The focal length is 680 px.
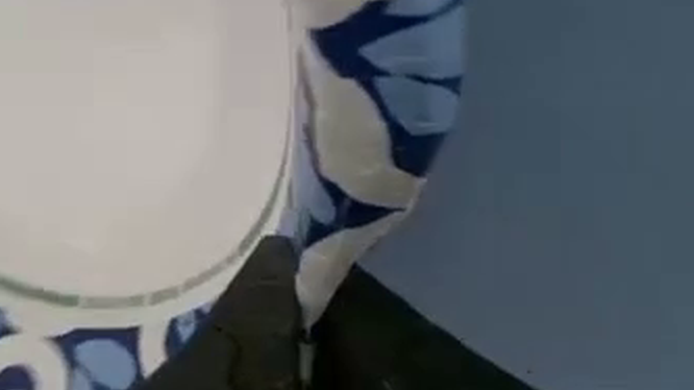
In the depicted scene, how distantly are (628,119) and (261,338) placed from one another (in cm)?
11.1

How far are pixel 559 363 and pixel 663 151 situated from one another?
57mm

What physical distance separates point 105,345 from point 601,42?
4.93 inches

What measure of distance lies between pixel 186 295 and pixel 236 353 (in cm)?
8.1

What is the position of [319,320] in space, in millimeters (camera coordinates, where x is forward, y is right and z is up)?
(84, -4, -15)

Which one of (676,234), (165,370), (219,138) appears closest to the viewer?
(165,370)

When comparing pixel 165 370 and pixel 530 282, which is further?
pixel 530 282

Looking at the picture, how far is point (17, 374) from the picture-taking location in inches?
5.86

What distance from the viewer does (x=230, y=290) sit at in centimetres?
8.4

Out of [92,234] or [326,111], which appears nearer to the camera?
[326,111]

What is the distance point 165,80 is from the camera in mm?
134

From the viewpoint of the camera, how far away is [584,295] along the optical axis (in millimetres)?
170

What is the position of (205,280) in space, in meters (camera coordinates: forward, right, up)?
(0.142, -0.031, -0.018)

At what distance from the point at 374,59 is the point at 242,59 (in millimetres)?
54

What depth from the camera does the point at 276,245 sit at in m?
0.10

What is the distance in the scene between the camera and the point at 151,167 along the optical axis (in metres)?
0.14

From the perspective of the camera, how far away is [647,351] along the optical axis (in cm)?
17.7

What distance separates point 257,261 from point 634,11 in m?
0.10

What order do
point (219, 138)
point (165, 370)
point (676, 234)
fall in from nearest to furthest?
point (165, 370)
point (219, 138)
point (676, 234)

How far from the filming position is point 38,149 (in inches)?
5.88

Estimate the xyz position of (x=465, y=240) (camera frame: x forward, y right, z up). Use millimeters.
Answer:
(162, 26, -10)

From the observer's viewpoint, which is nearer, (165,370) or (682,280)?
(165,370)

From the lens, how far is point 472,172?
0.16 meters
